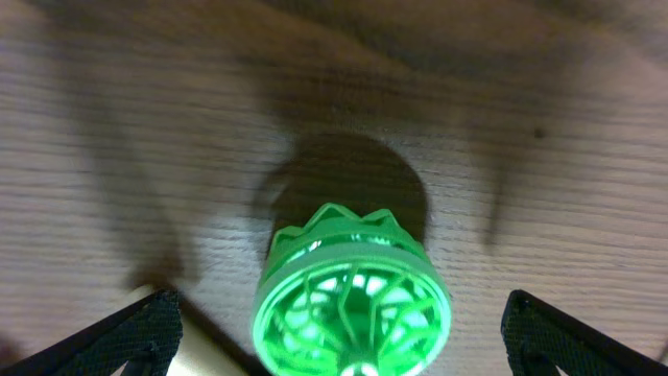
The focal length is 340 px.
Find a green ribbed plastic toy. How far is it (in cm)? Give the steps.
Location: (351, 314)
Edges: (258, 289), (446, 289)
Apparent size = 446 − 258 = 188 px
Physical size ≈ 4.4 cm
Distance from the camera = focal length × physical size ÷ apparent size = 340 × 4.4 ÷ 188 = 8.0 cm
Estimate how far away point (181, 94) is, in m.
0.08
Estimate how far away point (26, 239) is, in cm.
9.3
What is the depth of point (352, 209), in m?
0.10
